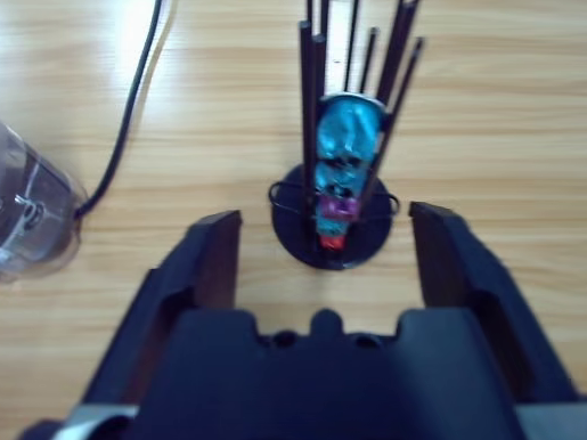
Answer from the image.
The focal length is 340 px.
Q1. How far does the capsule rack located at (339, 185) sit from the spot at (390, 282)?
A1. Approximately 144 millimeters.

Q2. Distance between the spot at (182, 426) and the spot at (440, 43) please
A2. Approximately 448 millimeters.

Q3. Determine the distance from the spot at (457, 171) to the spot at (417, 340).
A3. Approximately 306 millimeters.

Q4. Which one is more in the foreground, the spot at (417, 340) or the capsule rack located at (339, 185)?
A4. The spot at (417, 340).

Q5. For the spot at (440, 43) and the spot at (457, 171), whose distance to the camera is larger?
A5. The spot at (440, 43).

Q6. Give me the range from the camera to the spot at (26, 420).
A6. Approximately 253 millimeters.

Q7. How far is the spot at (569, 46) away from the spot at (26, 420)?
A7. Approximately 647 millimeters.

Q8. Which is farther from the spot the photo was taken from, the spot at (182, 426) or the spot at (390, 282)?
A8. The spot at (390, 282).

